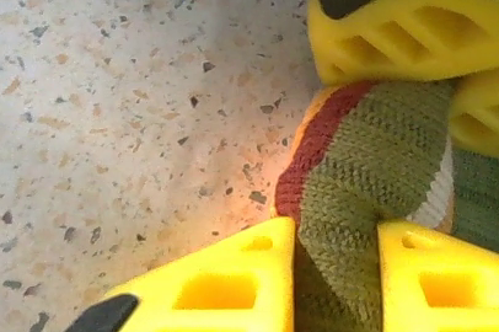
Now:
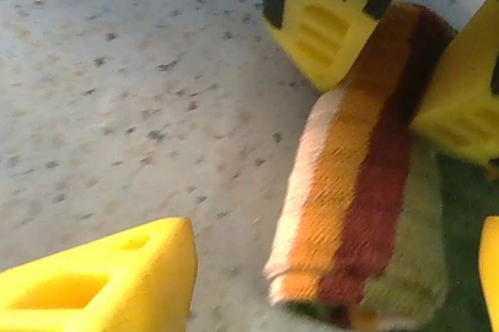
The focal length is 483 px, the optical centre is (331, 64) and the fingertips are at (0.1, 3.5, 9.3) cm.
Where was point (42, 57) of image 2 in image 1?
[127, 93]
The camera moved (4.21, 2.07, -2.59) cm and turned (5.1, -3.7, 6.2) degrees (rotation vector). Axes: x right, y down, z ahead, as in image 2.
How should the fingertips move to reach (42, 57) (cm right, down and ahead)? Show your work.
In image 1: (127, 93)
Lens distortion: small
Corrected for the turn = (127, 93) rotated by (-5.1, 3.7, -6.2) degrees = (167, 155)
Parallax in x = 167 - 42 = 125 px
Pixels from centre = 167 - 331 = -164 px
Depth = (focal length · move right - pixels from centre · move ahead) / parallax = (483 · 4.21 - (-164) · (-2.59)) / 125 = (2033.43 - 424.76) / 125 = 1608.67 / 125 = 12.9 cm
Right of the camera = (x - centre x) · depth / focal length = (42 - 331) · 12.9 / 483 = -7.7 cm
Down from the camera = (y - centre y) · depth / focal length = (57 - 64) · 12.9 / 483 = -0.2 cm
From the fingertips = (right, down, depth) - fingertips = (-7.7, -0.2, 12.9) - (0.1, 3.5, 9.3) = (-7.8, -3.7, 3.6) cm
Between the fingers? no
